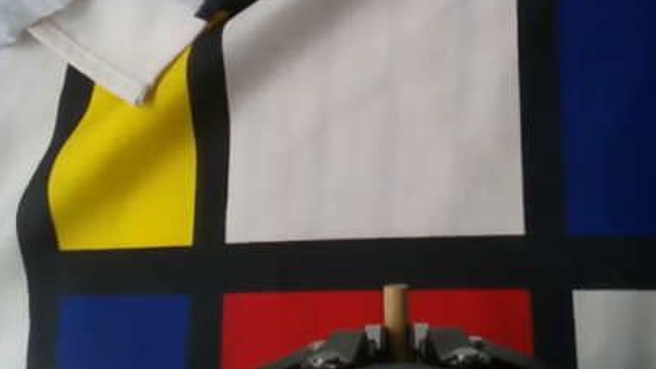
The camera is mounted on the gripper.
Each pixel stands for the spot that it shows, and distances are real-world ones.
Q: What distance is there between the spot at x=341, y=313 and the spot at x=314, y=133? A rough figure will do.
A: About 4 inches
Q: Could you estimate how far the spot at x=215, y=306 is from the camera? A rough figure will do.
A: About 16 inches
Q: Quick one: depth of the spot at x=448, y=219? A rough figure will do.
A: About 15 inches
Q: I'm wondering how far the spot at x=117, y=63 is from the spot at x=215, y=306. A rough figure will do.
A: About 6 inches
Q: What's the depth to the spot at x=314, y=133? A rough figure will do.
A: About 16 inches
